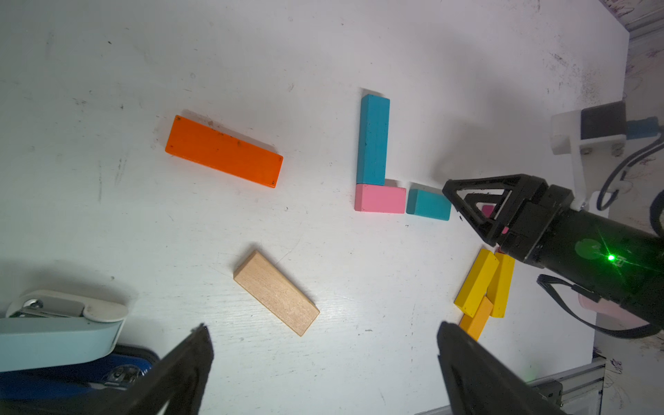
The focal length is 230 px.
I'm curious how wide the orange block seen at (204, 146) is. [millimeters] 29 millimeters, roughly.
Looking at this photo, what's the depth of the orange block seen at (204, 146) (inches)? About 7.5 inches.
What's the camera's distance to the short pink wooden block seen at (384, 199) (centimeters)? That's 26.1 centimeters.
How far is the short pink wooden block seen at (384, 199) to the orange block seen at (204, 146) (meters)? About 0.183 meters apart.
